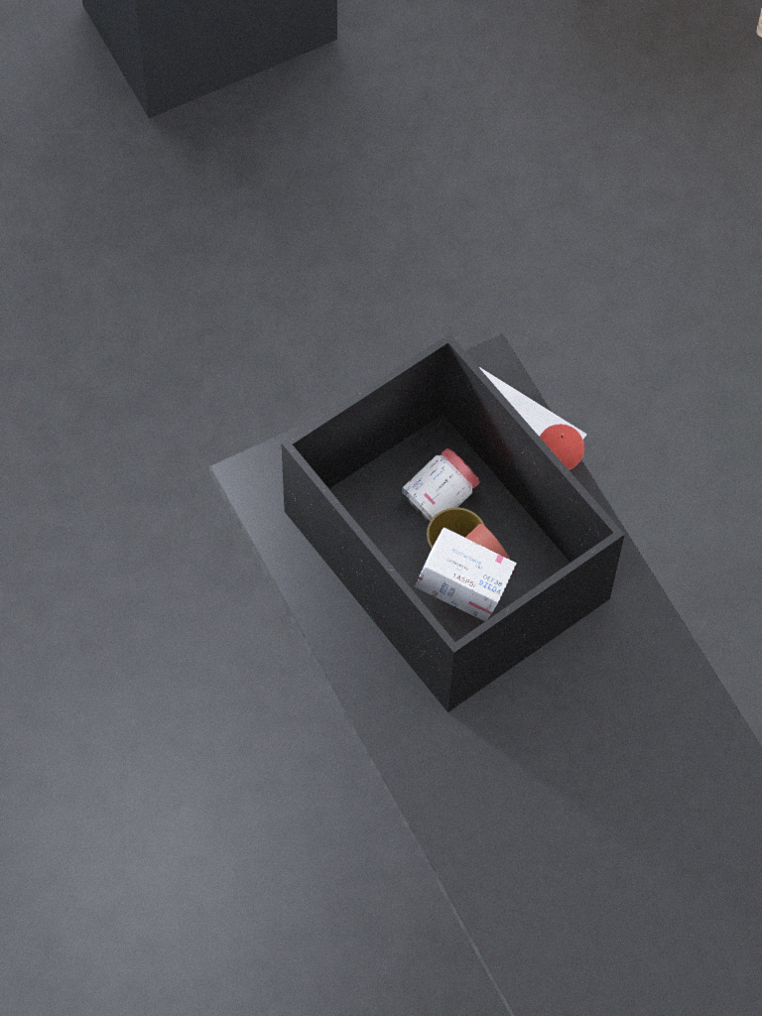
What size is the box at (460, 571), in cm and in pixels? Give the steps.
Physical span ≈ 11.1 cm
Endpoints: (429, 556), (501, 592)
Apparent span = √((501 − 429)² + (592 − 556)²) = 80 px
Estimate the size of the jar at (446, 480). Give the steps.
Physical span ≈ 9.7 cm
Endpoints: (417, 510), (464, 463)
Apparent span = √((464 − 417)² + (510 − 463)²) = 66 px
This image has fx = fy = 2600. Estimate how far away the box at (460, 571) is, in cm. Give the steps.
Distance from the camera = focal length × physical span / apparent span = 2600 × 11.1 / 80 = 360.8 cm
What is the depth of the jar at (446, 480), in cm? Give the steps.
Distance from the camera = focal length × physical span / apparent span = 2600 × 9.7 / 66 = 382.1 cm
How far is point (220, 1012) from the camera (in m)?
4.390
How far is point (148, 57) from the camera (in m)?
5.011
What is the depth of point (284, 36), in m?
5.175
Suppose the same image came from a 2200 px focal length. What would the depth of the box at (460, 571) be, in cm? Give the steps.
Distance from the camera = focal length × physical span / apparent span = 2200 × 11.1 / 80 = 305.2 cm
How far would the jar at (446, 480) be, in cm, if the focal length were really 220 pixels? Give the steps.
Distance from the camera = focal length × physical span / apparent span = 220 × 9.7 / 66 = 32.3 cm
